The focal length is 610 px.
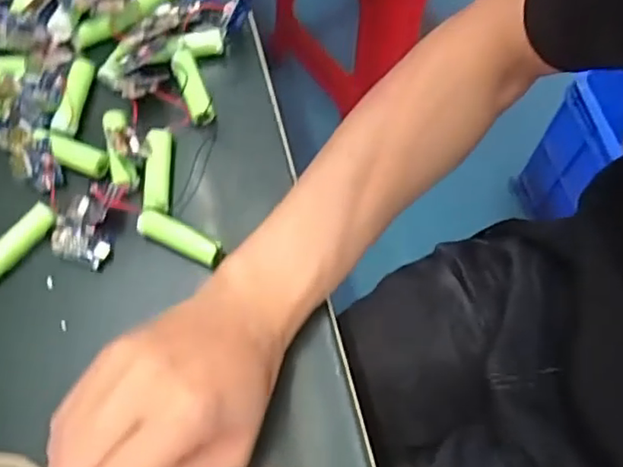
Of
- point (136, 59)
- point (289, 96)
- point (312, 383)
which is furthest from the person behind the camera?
point (289, 96)

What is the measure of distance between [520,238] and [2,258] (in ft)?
1.257

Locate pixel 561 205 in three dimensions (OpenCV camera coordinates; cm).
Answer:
(44.3, -4.9, 107.0)

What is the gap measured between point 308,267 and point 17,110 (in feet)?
0.693

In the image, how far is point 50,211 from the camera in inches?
13.63

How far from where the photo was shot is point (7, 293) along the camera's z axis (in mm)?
343

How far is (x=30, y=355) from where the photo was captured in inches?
13.15

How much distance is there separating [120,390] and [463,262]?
0.350 metres

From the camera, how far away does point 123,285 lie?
1.135ft

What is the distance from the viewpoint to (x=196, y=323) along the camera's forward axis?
270mm

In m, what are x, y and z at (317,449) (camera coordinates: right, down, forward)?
(0.003, 0.112, 0.313)

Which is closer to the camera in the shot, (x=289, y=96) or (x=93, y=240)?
(x=93, y=240)

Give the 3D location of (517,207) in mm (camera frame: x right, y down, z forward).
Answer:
(444, -56, 1299)

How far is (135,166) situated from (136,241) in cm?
4.4

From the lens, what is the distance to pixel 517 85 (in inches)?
14.49

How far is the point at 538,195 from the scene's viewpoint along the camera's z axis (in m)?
1.144

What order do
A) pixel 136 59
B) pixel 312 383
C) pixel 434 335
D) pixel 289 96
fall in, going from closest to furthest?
1. pixel 312 383
2. pixel 136 59
3. pixel 434 335
4. pixel 289 96

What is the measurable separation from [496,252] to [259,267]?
27.2 cm

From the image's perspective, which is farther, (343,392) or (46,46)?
(46,46)

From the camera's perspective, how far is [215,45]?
0.395 metres

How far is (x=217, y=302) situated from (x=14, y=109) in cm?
19.4

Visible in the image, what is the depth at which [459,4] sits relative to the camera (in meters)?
1.326

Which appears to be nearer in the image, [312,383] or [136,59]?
[312,383]
